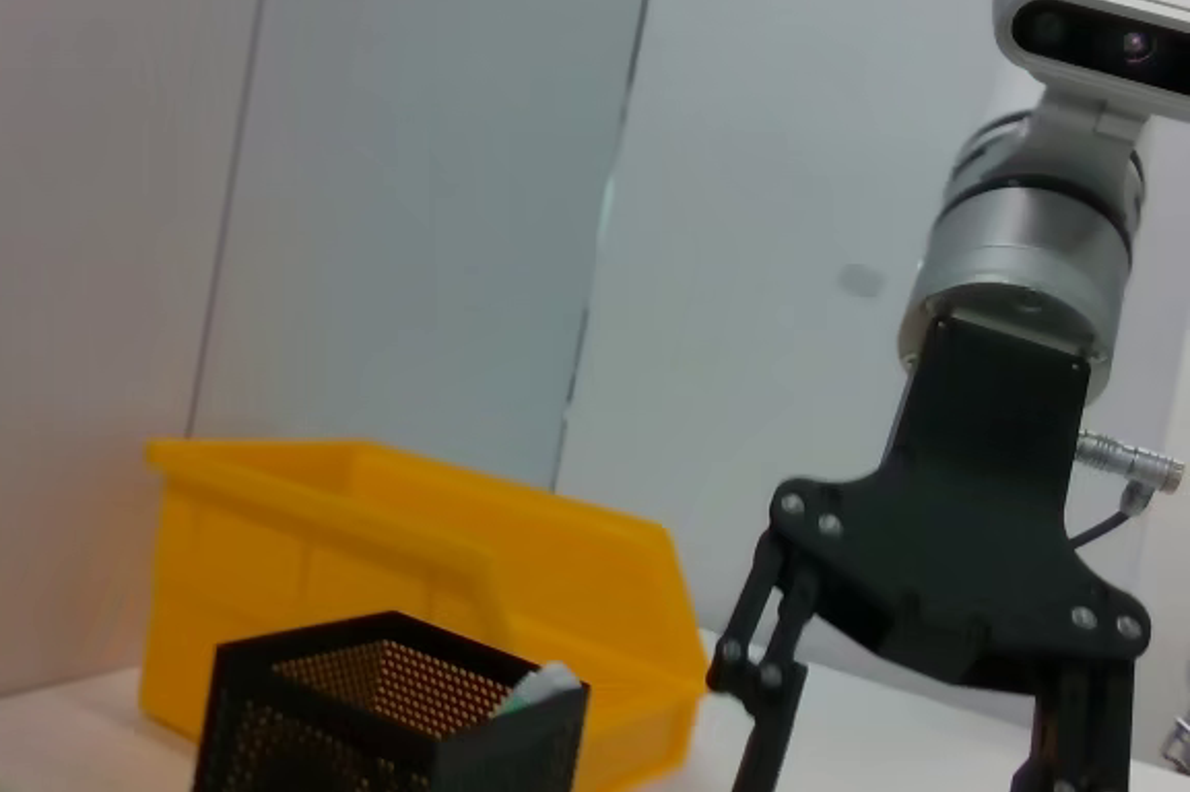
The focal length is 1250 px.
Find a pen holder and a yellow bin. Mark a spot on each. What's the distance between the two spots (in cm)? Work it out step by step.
Pen holder: pixel (357, 743), depth: about 29.5 cm
Yellow bin: pixel (285, 537), depth: about 49.8 cm
Offset in the image plane: about 5.8 cm
Depth offset = 49.8 - 29.5 = 20.3 cm
Distance = sqrt(offset in the image plane^2 + depth offset^2) = sqrt(5.8^2 + 20.3^2) = 21.1 cm
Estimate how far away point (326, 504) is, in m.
0.483
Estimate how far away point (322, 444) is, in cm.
62.2
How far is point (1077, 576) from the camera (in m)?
0.308
